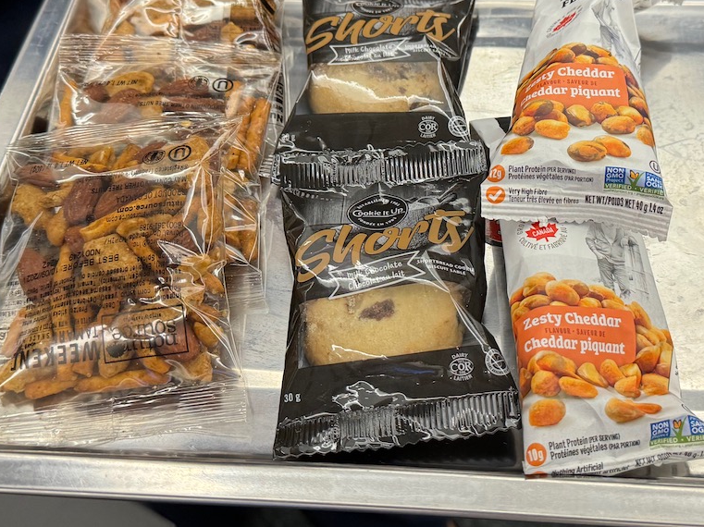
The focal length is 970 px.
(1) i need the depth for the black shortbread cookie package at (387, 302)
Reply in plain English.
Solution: 38.7 centimeters.
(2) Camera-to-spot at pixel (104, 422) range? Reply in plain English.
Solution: 36.9 centimeters.
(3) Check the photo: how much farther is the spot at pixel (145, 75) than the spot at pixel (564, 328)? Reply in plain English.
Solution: Roughly 9.4 centimeters.
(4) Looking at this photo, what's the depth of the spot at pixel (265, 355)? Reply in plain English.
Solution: 39.1 centimeters.
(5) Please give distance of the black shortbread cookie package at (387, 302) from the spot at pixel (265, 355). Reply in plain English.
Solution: My estimate is 5.4 centimeters.
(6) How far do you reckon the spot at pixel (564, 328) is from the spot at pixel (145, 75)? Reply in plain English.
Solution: About 22.8 centimeters, straight-line.
